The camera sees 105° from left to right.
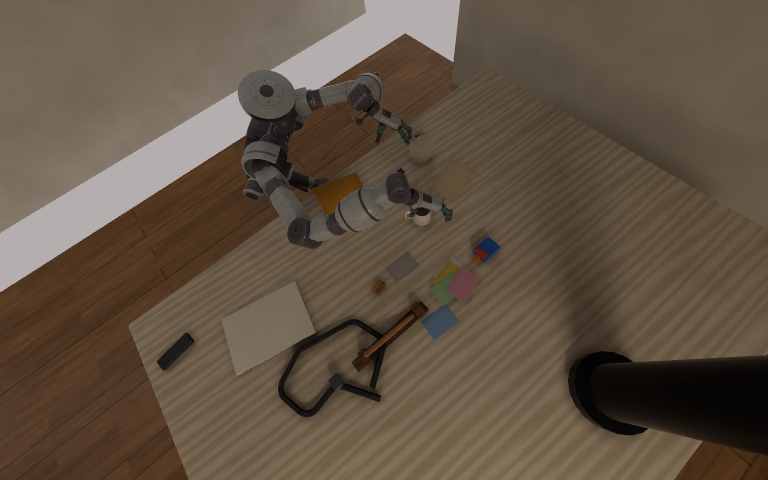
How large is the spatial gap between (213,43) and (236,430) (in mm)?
3450

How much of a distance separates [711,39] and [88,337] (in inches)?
174.06

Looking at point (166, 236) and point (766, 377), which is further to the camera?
point (166, 236)

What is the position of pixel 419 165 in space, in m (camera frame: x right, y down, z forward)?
(0.188, -0.394, 1.572)

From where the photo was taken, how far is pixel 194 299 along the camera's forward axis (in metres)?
1.388

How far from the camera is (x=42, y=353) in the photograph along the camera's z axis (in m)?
2.334

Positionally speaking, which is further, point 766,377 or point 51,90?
point 51,90

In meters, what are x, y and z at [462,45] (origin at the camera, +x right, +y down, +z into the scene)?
(0.708, -1.753, 2.681)

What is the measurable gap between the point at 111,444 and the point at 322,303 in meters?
2.040

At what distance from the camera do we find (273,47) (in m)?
3.359

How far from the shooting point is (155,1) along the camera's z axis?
251.0cm

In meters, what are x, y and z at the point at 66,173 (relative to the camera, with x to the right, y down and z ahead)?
(-3.117, -0.653, 2.919)

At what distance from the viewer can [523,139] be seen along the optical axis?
5.154ft

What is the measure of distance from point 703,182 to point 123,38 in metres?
4.506

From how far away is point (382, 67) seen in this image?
3.319 meters

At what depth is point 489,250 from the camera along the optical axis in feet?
4.211

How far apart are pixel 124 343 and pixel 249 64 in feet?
9.788

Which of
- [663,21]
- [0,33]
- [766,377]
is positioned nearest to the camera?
[766,377]

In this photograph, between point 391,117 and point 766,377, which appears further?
point 391,117

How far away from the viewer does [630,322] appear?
3.786ft

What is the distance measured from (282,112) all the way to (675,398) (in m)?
1.593

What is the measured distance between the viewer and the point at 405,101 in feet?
10.043

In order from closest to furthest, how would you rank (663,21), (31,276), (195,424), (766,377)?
(766,377) → (195,424) → (663,21) → (31,276)
